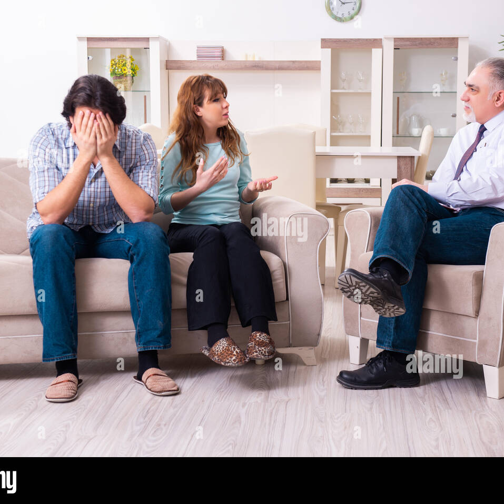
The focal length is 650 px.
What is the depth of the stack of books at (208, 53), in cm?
566.0
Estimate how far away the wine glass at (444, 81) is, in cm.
543.0
